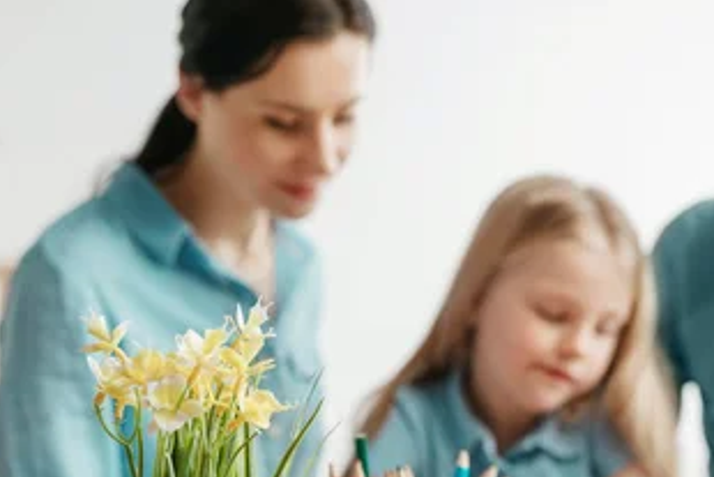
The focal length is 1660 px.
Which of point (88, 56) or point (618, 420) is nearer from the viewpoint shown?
point (618, 420)

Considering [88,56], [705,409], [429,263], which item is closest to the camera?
[705,409]

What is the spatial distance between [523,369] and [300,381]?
0.70ft

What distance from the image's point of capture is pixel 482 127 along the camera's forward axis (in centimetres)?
303

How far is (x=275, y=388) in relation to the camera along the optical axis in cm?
154

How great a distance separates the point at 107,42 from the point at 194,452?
258 centimetres

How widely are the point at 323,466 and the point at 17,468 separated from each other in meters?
0.37

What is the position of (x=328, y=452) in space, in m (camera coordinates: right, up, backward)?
(-0.03, -0.22, -1.68)

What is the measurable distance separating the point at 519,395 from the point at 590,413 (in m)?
0.08

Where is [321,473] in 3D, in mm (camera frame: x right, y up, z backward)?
(-36, -234, -1652)

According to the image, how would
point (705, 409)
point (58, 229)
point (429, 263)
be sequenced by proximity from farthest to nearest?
1. point (429, 263)
2. point (705, 409)
3. point (58, 229)

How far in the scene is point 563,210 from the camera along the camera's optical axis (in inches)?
65.7

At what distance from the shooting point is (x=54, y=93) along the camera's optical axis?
3401mm

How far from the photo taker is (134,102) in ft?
10.9

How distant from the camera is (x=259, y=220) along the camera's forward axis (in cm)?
157

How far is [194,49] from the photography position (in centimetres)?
151

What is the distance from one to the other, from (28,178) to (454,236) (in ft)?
3.23

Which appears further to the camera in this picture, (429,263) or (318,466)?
(429,263)

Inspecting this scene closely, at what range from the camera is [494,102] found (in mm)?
3065

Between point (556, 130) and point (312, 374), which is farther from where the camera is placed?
point (556, 130)

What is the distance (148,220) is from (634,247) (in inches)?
19.6

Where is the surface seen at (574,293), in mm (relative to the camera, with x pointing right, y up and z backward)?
(211, -53, -1606)

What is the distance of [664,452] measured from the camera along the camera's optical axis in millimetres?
1625
